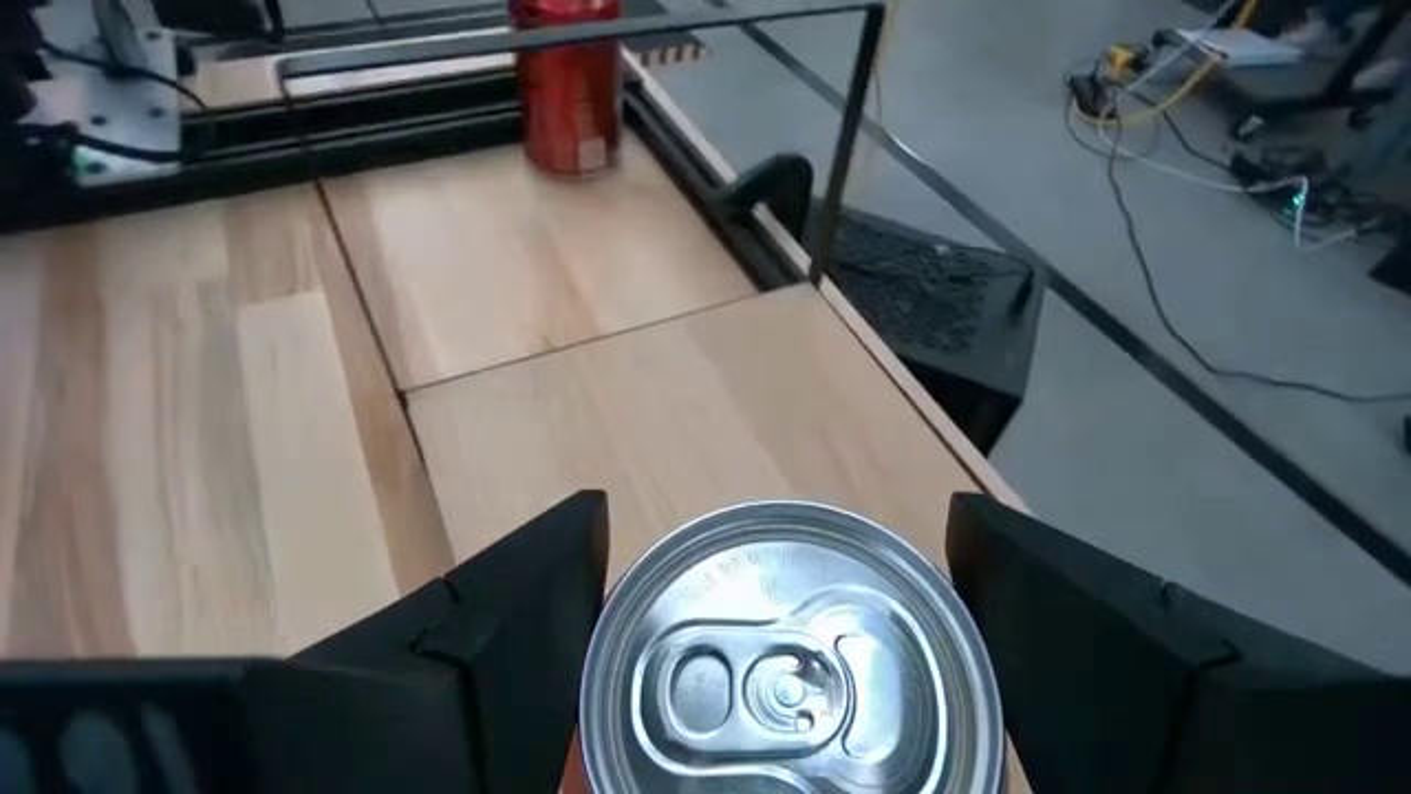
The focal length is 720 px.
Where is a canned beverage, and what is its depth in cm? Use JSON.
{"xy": [790, 676], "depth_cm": 9.0}
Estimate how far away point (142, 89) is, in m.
0.457
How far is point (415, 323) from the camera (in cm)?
38.3
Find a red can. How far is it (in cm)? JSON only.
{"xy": [569, 76], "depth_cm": 42.0}
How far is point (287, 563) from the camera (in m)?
0.291
